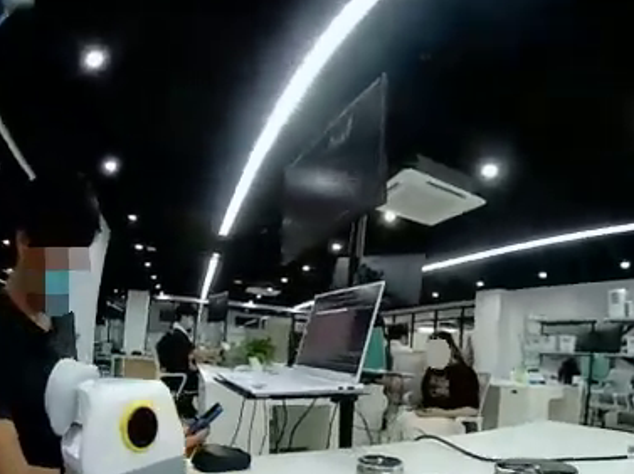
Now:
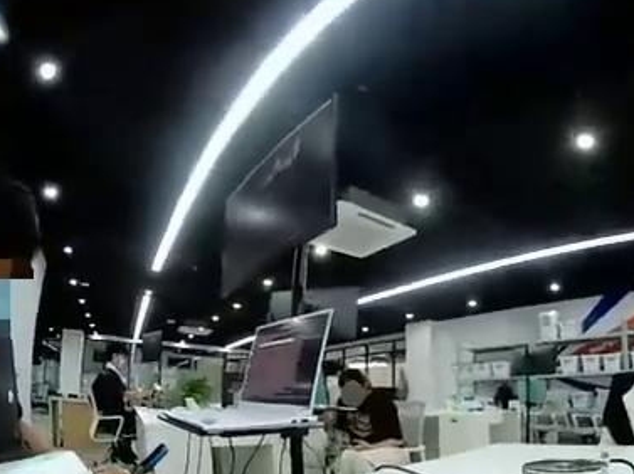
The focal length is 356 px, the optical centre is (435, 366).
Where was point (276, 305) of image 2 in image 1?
[340, 270]
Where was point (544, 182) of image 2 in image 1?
[614, 157]
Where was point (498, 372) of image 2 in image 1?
[564, 346]
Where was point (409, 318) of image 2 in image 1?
[480, 286]
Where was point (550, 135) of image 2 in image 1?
[616, 112]
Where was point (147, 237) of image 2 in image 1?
[212, 203]
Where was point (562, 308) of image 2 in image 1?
[632, 286]
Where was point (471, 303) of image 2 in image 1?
[542, 275]
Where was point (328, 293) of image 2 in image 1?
[394, 259]
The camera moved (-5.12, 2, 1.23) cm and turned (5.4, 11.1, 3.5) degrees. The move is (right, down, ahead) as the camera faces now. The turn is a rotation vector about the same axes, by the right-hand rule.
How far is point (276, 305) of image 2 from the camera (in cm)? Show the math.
Match in image 1: (340, 270)
Lens distortion: too large to triangulate
Depth by eye: about 204.2 cm
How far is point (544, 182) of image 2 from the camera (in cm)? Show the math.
Match in image 1: (614, 157)
Lens distortion: too large to triangulate
Depth by eye: about 301.2 cm
